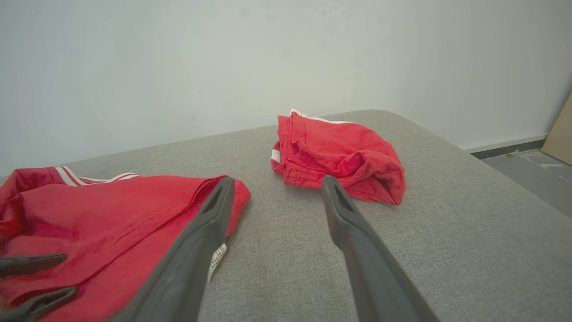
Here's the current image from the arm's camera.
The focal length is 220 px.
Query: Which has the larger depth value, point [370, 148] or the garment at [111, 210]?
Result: point [370, 148]
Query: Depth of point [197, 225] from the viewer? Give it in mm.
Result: 81
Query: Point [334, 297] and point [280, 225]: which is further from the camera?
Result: point [280, 225]
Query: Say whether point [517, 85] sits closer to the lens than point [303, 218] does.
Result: no
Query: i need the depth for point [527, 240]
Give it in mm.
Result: 200
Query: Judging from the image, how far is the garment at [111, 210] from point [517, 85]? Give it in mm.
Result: 1166
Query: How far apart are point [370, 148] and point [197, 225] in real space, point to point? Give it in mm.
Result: 272
